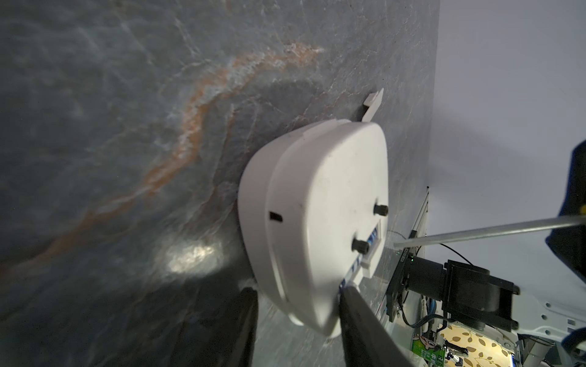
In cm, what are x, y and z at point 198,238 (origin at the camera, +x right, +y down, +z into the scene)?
(-3.7, 2.0, 7.9)

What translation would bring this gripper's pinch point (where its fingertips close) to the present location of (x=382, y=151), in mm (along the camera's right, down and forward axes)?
(49, -66, 22)

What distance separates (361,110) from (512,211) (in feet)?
1.99

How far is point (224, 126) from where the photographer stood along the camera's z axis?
83mm

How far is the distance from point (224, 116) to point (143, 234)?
0.05 meters

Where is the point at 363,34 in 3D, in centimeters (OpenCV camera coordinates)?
(5.6, -11.3, 17.0)

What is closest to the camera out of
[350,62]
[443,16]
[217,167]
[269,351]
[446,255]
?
[217,167]

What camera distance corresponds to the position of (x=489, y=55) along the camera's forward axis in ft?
1.42

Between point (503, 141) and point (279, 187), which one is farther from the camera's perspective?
point (503, 141)

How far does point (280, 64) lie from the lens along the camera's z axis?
0.336 ft

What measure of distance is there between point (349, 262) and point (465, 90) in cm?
57.3

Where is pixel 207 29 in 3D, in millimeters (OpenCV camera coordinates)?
(-32, -51, 74)

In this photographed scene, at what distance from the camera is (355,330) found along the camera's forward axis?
0.239 ft

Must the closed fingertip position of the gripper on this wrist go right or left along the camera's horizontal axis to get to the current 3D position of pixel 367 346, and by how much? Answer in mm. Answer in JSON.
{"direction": "right", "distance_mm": 22}

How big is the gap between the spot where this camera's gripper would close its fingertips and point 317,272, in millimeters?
27

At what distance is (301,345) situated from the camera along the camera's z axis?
14.4 centimetres

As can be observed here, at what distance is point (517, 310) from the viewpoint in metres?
0.28

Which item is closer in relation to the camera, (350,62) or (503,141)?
(350,62)

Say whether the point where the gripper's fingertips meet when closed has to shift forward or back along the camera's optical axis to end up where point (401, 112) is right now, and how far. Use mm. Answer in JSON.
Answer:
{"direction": "forward", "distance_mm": 191}

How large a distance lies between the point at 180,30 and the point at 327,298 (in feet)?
0.34

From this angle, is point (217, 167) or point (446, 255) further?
point (446, 255)

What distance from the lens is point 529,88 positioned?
0.42m

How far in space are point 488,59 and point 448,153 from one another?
0.670 ft

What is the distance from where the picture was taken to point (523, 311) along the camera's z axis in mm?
281

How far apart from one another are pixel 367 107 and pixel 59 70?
0.19 m

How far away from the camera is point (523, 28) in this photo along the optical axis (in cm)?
39.7

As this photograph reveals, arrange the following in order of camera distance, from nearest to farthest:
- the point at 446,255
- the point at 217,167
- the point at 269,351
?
the point at 217,167, the point at 269,351, the point at 446,255
